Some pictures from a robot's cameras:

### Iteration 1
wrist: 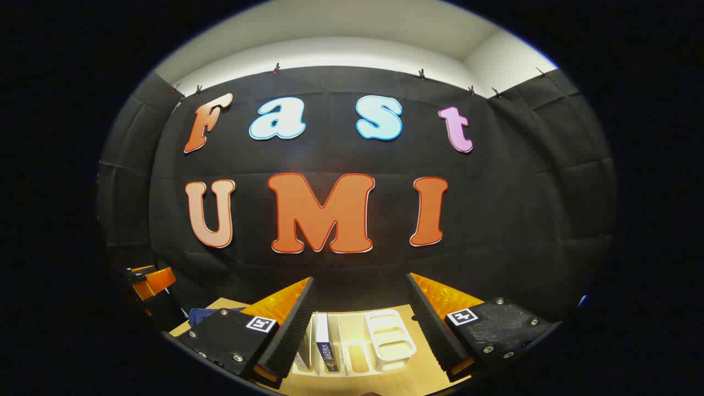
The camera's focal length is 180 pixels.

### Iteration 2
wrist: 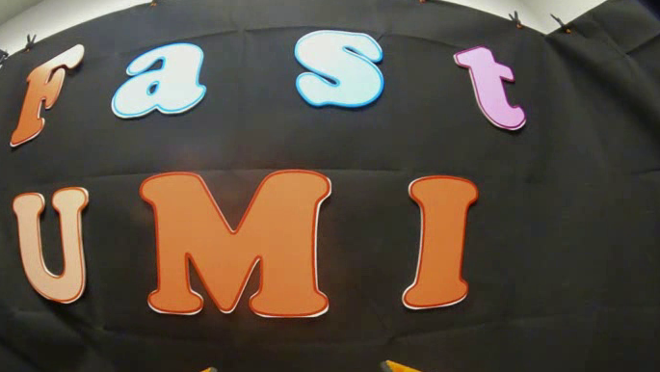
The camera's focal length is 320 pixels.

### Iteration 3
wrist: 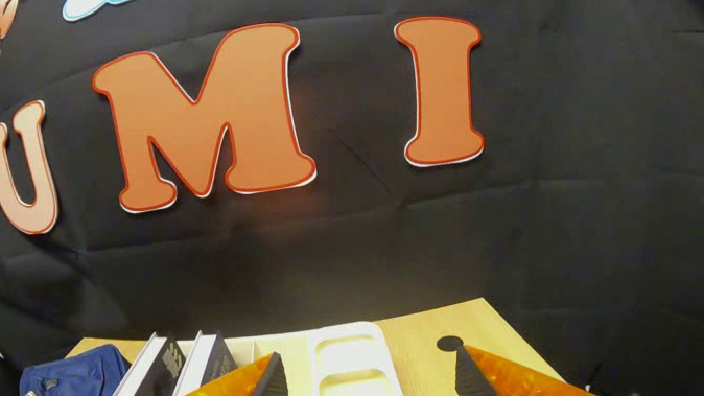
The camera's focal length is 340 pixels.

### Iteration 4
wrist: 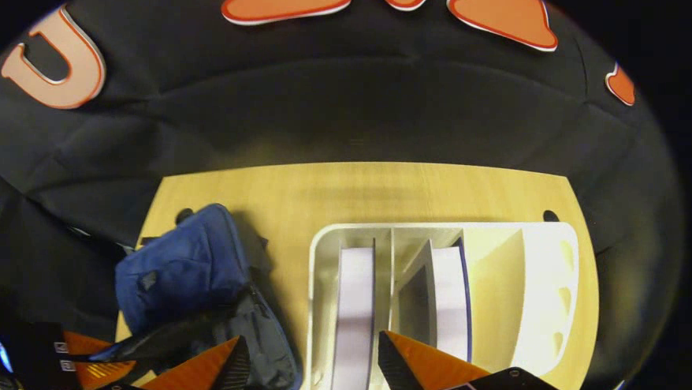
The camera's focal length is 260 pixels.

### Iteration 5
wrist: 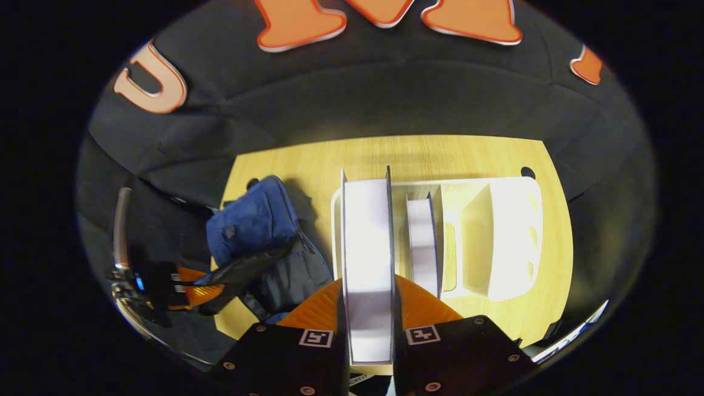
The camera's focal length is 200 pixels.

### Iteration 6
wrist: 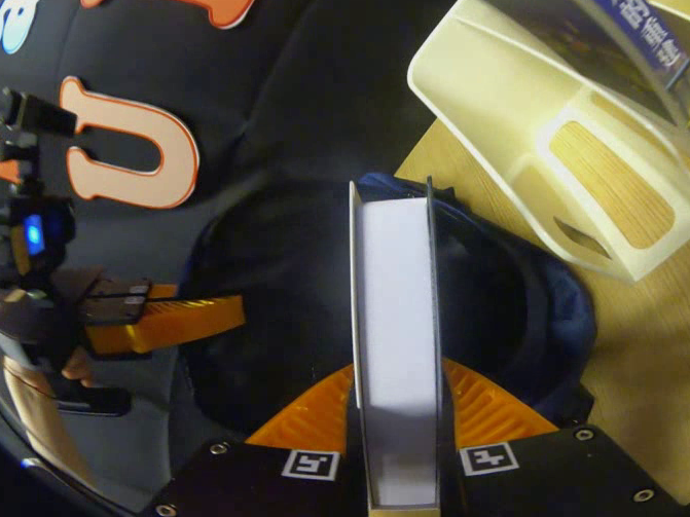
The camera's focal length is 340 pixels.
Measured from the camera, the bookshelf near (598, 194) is 24.2 centimetres away.
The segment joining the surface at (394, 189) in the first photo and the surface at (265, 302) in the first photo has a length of 60.8 centimetres.
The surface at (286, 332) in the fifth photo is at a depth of 6.6 centimetres.
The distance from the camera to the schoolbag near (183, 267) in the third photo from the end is 32.5 centimetres.
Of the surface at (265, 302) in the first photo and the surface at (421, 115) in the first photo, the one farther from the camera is the surface at (421, 115) in the first photo.
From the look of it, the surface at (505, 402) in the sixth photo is 9.7 centimetres from the camera.
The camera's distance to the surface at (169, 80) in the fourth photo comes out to 24.5 centimetres.
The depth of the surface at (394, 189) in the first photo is 64.3 centimetres.
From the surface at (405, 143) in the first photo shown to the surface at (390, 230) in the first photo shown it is 40.0 centimetres.
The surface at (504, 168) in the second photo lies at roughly 72.0 centimetres from the camera.
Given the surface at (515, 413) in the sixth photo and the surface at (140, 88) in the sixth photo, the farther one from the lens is the surface at (140, 88) in the sixth photo.
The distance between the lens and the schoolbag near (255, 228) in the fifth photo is 41.1 centimetres.
